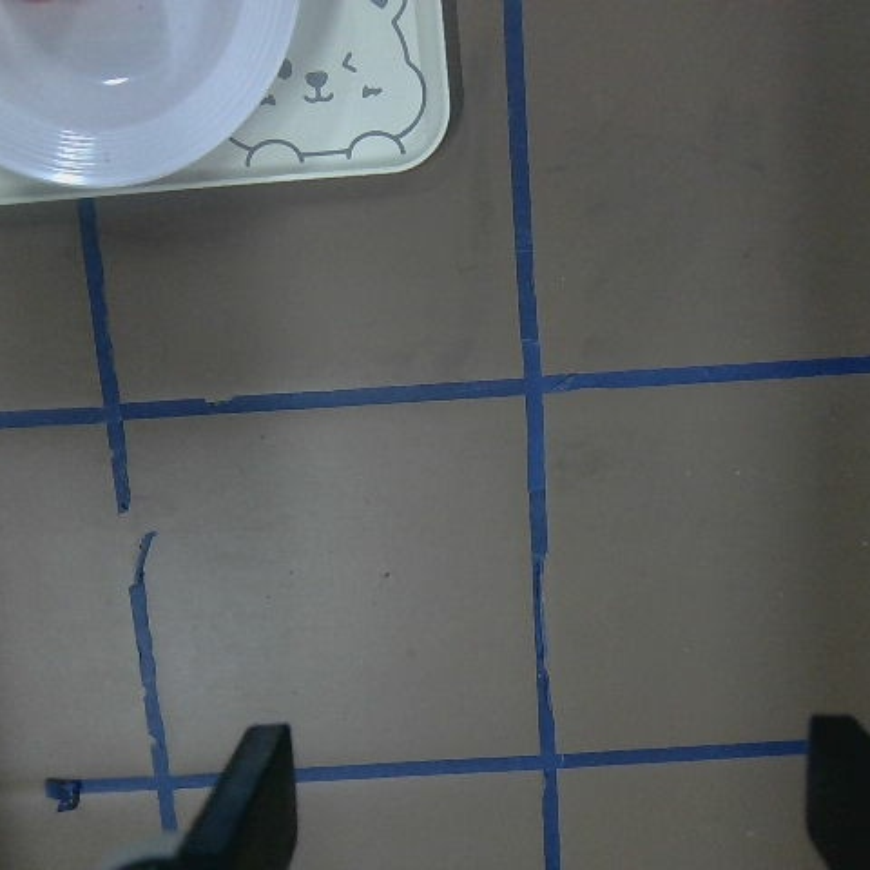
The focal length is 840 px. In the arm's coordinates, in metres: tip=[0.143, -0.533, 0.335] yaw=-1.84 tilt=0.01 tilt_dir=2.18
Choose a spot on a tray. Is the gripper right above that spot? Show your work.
Tray: at (397, 109)
Where the gripper would land: (506, 467)
Offset right in the image: about -0.055 m
Offset up in the image: about 0.200 m
Image right, in the arm's axes = (cos(yaw), sin(yaw)) = (cos(-1.84), sin(-1.84)) = (-0.266, -0.964)
Image up, in the arm's axes = (-sin(yaw), cos(yaw)) = (0.964, -0.266)
Move = offset right * image right + offset up * image up = -0.055 * (-0.266, -0.964) + 0.200 * (0.964, -0.266) = (0.207, 0.000) m
Goal = tip + move = (0.143, -0.533) + (0.207, 0.000) = (0.350, -0.533) m
Length of the move = sqrt(0.207^2 + 0.000^2) = 0.207 m
Lined up (within 0.02 m)? 0.207 >= 0.02, so no
